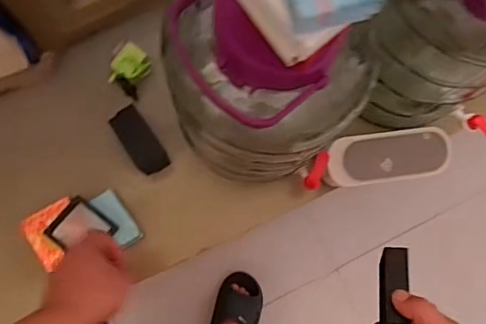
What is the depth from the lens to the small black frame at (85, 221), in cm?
68.4
